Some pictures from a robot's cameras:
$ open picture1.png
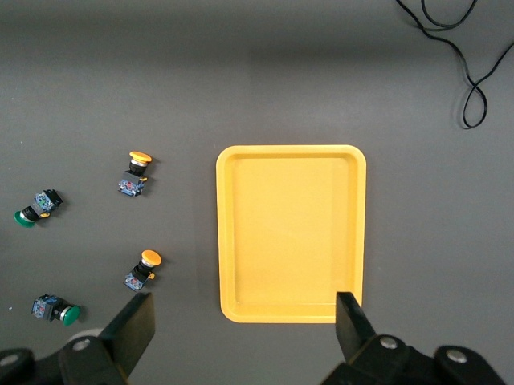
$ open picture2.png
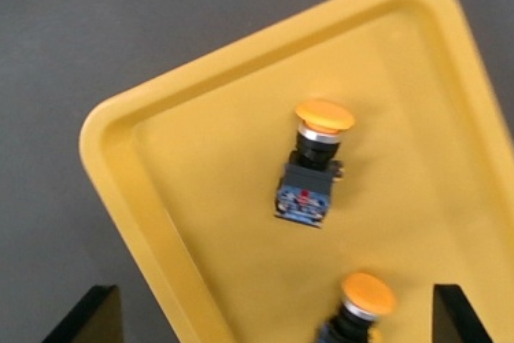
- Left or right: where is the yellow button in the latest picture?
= right
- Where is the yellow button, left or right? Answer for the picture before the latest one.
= left
